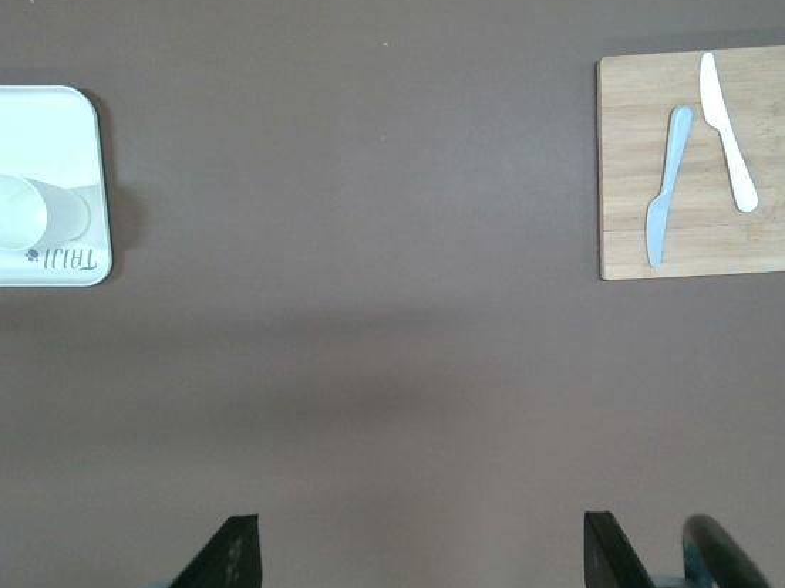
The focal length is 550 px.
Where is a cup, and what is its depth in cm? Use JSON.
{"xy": [29, 210], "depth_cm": 61.1}
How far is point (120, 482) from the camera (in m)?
0.684
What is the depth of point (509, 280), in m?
0.635
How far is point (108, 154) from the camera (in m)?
0.618
